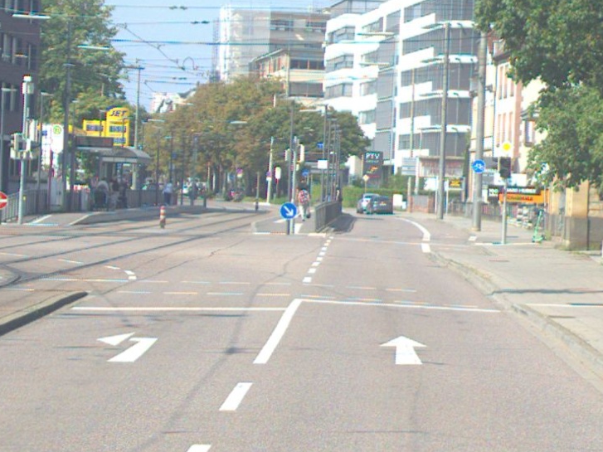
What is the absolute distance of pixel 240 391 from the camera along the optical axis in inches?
901

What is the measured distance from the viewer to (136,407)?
69.7 ft

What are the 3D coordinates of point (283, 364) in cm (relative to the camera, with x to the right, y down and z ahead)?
(-17, 128, 2653)

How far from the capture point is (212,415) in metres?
20.4

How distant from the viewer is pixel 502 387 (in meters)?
23.4

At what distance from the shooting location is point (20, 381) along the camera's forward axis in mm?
23964

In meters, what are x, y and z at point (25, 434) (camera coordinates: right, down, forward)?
(-1.81, 1.36, 18.61)

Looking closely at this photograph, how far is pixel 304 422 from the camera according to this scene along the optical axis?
64.6 feet

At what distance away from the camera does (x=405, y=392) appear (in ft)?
74.3

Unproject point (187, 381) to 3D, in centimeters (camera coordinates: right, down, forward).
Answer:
(-96, 131, 2402)

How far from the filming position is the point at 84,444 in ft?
59.3

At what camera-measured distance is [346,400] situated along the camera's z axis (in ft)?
72.6
